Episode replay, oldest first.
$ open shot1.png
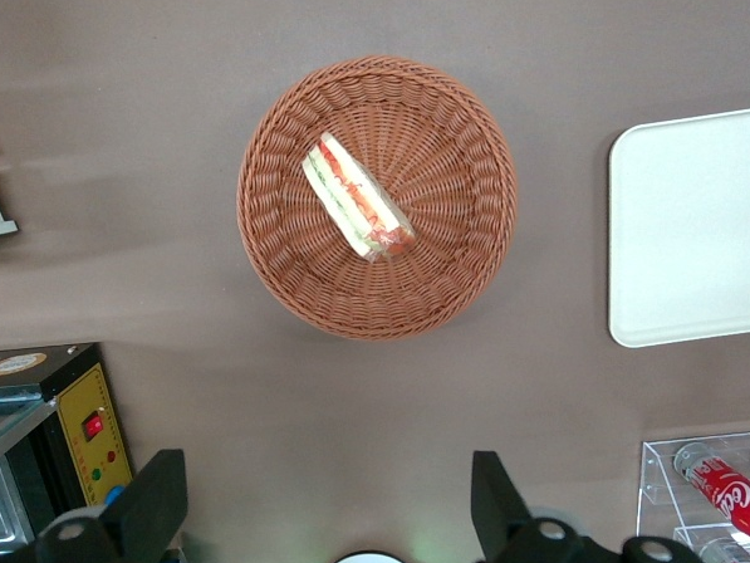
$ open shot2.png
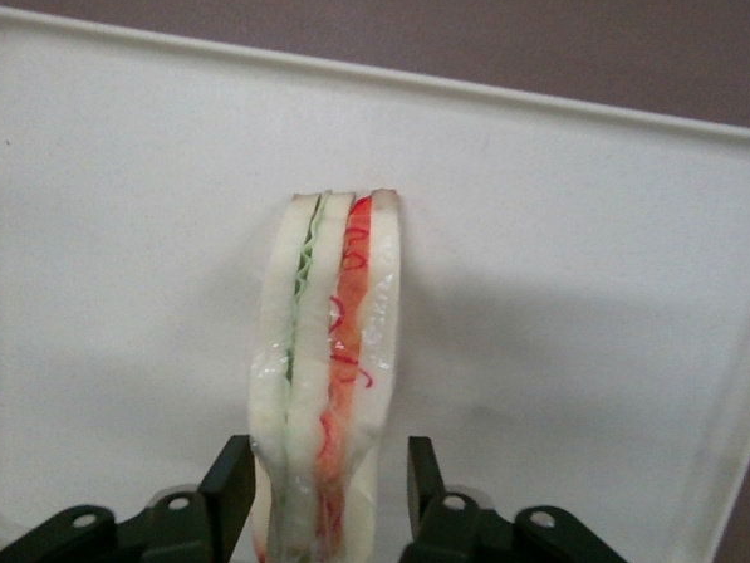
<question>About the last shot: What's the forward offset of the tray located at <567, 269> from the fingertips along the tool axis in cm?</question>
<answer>5.9</answer>
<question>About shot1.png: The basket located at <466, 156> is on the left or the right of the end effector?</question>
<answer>right</answer>
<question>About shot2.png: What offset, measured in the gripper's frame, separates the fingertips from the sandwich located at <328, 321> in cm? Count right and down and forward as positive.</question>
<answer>[-0.1, -4.7, +0.0]</answer>
